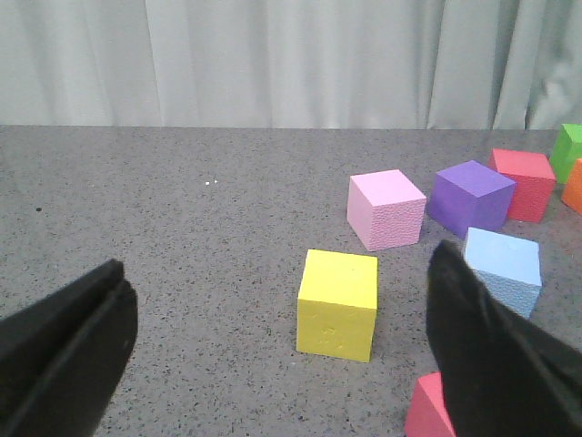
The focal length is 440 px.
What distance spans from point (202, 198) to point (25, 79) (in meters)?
0.395

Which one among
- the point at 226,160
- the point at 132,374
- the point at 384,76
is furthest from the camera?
the point at 384,76

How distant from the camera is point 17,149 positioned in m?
0.679

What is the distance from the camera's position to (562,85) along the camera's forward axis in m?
0.710

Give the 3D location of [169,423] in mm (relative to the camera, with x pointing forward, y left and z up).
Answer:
(321, 87, -161)

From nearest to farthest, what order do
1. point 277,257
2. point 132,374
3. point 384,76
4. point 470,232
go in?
point 132,374
point 470,232
point 277,257
point 384,76

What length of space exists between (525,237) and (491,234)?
121 mm

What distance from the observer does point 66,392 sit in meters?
0.074

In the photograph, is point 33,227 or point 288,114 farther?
point 288,114

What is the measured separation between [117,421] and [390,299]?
0.815ft

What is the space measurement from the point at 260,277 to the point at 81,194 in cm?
28.3

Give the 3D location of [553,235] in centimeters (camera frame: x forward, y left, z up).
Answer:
(50.6, -29.4, -4.2)

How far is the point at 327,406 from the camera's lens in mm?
331

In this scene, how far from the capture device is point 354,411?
329 millimetres

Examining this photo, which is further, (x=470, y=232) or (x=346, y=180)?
(x=346, y=180)

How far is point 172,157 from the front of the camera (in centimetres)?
66.1

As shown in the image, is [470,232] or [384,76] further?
[384,76]

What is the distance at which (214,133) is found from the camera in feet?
2.396

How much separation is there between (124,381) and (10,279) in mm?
187

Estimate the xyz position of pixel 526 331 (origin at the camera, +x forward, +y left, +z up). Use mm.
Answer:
(75, -39, -22)

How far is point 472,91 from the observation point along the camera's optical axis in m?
0.712

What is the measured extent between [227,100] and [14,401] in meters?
0.691

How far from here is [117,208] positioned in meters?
0.549
